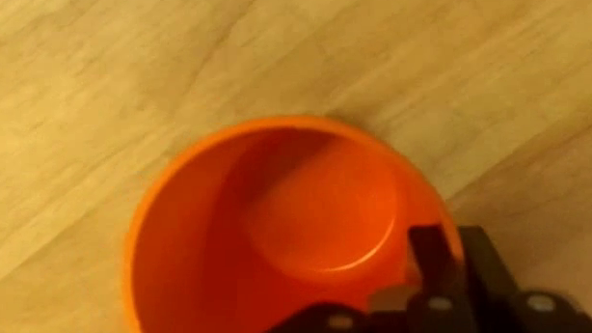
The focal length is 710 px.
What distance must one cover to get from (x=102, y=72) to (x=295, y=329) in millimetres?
158

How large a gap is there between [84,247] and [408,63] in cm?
13.4

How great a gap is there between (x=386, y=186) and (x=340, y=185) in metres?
0.02

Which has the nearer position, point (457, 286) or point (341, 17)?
point (457, 286)

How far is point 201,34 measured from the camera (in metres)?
0.24

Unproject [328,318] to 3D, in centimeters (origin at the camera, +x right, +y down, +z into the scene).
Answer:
(0.6, 2.6, 11.9)

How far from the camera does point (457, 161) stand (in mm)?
254

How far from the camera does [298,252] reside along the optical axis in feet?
0.81

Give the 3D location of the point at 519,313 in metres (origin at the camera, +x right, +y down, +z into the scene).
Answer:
(0.040, 0.026, 0.123)

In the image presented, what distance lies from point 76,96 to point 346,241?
106 millimetres

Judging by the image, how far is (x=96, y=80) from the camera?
247 millimetres

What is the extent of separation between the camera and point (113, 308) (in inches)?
10.43

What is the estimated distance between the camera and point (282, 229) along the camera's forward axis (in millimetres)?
247

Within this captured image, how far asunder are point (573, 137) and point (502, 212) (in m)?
0.04

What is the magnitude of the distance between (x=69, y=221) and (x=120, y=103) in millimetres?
47

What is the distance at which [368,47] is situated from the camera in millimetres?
245

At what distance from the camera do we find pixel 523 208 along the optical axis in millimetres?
257

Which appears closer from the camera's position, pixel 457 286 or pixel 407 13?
pixel 457 286

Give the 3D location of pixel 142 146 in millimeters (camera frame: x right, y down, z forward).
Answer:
(-54, -7, 253)

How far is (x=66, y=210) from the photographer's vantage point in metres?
0.26

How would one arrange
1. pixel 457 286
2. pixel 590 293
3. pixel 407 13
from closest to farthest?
pixel 457 286
pixel 407 13
pixel 590 293

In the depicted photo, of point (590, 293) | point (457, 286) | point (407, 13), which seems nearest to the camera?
point (457, 286)
